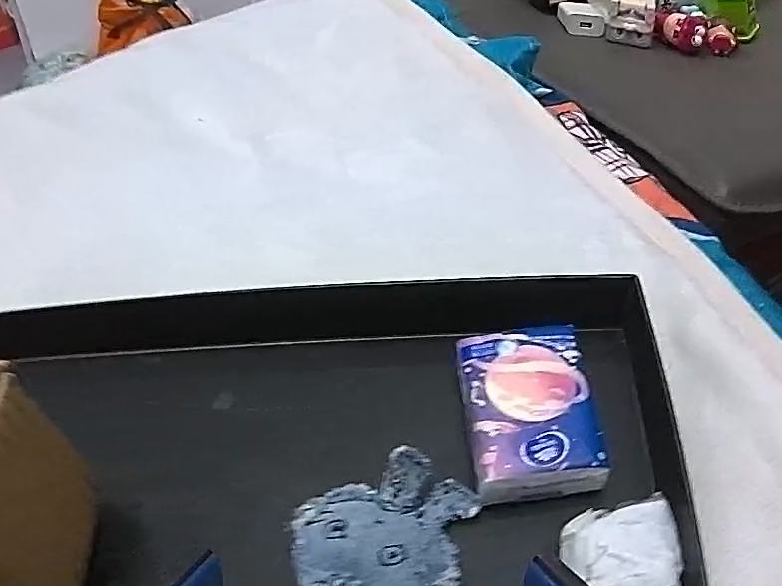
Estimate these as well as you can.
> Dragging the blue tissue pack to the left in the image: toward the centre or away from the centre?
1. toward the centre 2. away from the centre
1.
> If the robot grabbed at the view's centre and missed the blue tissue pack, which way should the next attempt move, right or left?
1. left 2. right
2.
